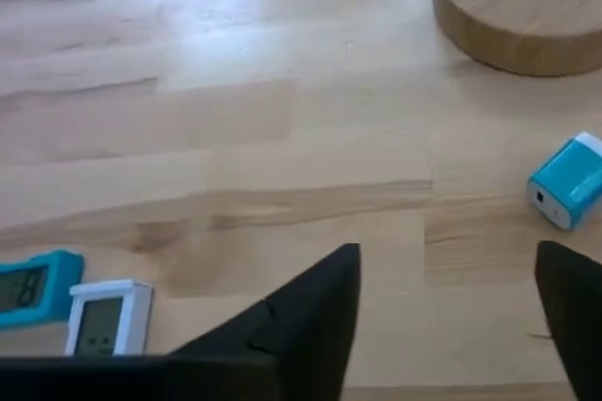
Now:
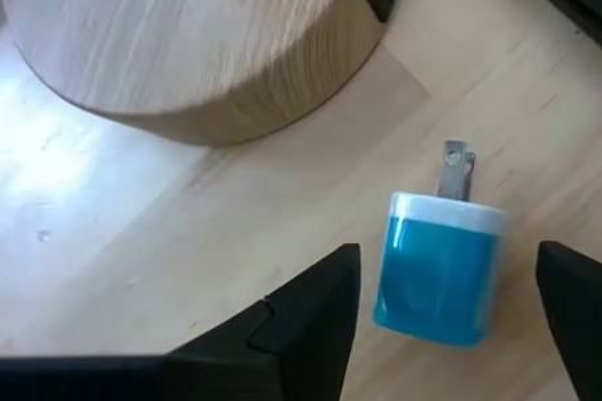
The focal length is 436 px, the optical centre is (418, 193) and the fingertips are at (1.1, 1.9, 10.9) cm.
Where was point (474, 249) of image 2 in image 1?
out of view
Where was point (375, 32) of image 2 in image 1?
out of view
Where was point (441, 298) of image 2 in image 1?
[577, 188]
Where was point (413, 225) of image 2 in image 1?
[582, 147]
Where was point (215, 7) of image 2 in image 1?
out of view
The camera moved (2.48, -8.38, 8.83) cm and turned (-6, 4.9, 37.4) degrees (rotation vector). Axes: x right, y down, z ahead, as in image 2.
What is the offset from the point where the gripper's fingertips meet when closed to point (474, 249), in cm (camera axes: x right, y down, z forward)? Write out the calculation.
In image 1: out of view, so can't triangulate
Depth ~ 10.8 cm
Right of the camera = (x - centre x) * depth / focal length = (474 - 418) * 10.8 / 436 = 1.4 cm
Down from the camera = (y - centre y) * depth / focal length = (249 - 193) * 10.8 / 436 = 1.4 cm
Offset = (right, down, depth) - fingertips = (1.4, 1.4, 10.8) - (1.1, 1.9, 10.9) = (0.3, -0.5, -0.1) cm
Would the fingertips close on that exact spot? yes
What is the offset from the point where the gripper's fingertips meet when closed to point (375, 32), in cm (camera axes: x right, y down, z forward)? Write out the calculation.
In image 1: out of view, so can't triangulate
Depth ~ 14.0 cm
Right of the camera = (x - centre x) * depth / focal length = (375 - 418) * 14.0 / 436 = -1.4 cm
Down from the camera = (y - centre y) * depth / focal length = (32 - 193) * 14.0 / 436 = -5.2 cm
Offset = (right, down, depth) - fingertips = (-1.4, -5.2, 14.0) - (1.1, 1.9, 10.9) = (-2.5, -7.1, 3.1) cm
Would the fingertips close on that exact spot? no
